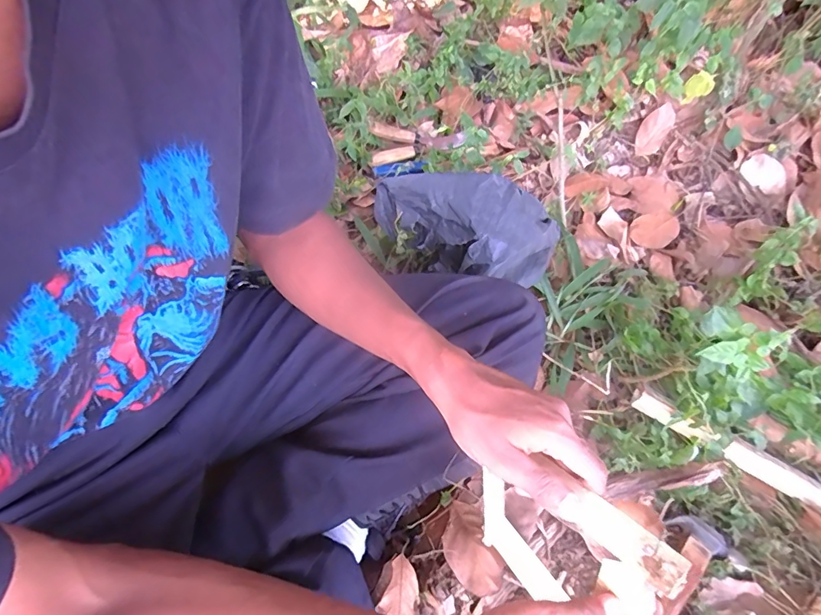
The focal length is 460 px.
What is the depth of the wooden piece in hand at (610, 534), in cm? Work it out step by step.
Edges: (530, 456), (686, 575)
Physical span parallel to the image plane ≈ 12.6 cm
Span in pixels = √((686 - 530)² + (575 - 456)²) = 196 px
Depth = focal length · physical span / span in pixels = 460 · 12.6 / 196 = 29.6 cm
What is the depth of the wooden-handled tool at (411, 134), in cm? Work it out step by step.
Edges: (369, 130), (464, 141)
Physical span parallel to the image plane ≈ 18.2 cm
Span in pixels = √((464 - 369)² + (141 - 130)²) = 96 px
Depth = focal length · physical span / span in pixels = 460 · 18.2 / 96 = 87.2 cm
